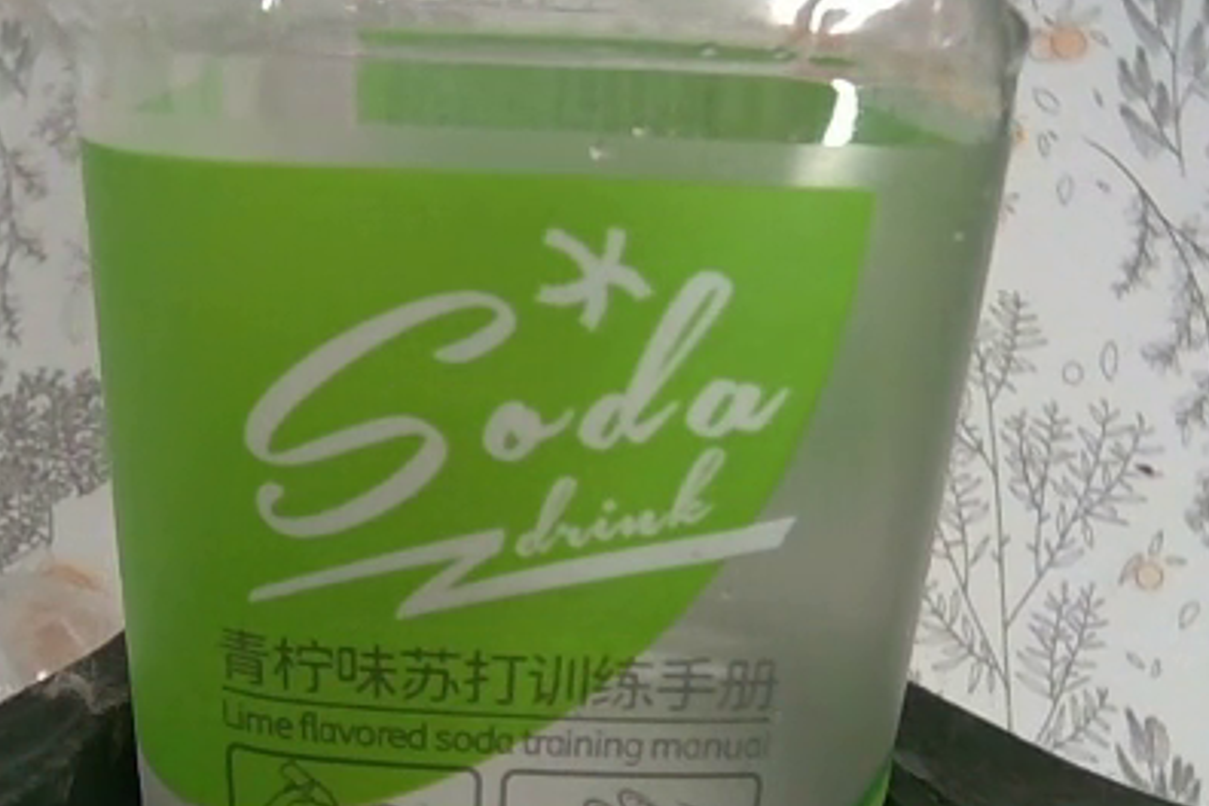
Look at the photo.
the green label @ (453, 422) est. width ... 4 centimetres.
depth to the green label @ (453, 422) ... 7 centimetres.
